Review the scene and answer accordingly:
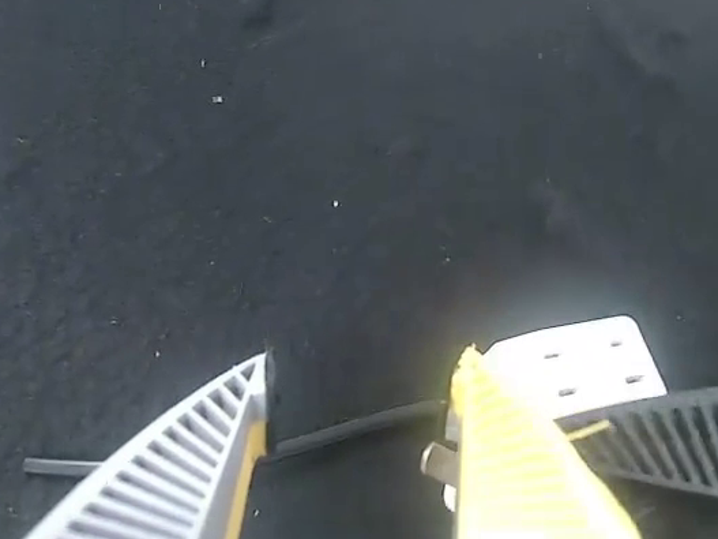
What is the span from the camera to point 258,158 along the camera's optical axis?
0.783 ft

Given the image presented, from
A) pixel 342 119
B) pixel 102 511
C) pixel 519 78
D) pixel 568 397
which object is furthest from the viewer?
pixel 519 78

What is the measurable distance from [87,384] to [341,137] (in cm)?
13.3

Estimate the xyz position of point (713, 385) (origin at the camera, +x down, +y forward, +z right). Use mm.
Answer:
(39, 216, 120)

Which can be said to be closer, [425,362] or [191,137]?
[425,362]

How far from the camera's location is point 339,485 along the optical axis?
0.594 ft

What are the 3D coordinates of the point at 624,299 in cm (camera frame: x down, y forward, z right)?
(1.1, 23.0, 9.6)

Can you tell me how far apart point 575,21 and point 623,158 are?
87mm

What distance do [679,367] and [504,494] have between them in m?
0.158

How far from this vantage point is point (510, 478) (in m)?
0.091

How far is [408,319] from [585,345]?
56mm

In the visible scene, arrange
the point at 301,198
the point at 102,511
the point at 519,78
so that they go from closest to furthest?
the point at 102,511, the point at 301,198, the point at 519,78

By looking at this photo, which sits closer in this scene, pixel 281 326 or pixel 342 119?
pixel 281 326

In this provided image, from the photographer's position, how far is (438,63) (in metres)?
0.282

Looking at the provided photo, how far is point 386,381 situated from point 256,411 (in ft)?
0.309

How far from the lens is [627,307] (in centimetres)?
22.8

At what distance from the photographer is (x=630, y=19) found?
31.7 centimetres

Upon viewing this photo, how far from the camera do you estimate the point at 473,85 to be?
0.278 m

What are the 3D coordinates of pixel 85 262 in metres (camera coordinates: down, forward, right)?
(-0.002, 0.204, -0.092)

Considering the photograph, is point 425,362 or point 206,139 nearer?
point 425,362

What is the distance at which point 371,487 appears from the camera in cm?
18.2

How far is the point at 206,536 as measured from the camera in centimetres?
8.3

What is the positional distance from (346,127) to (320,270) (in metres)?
0.070
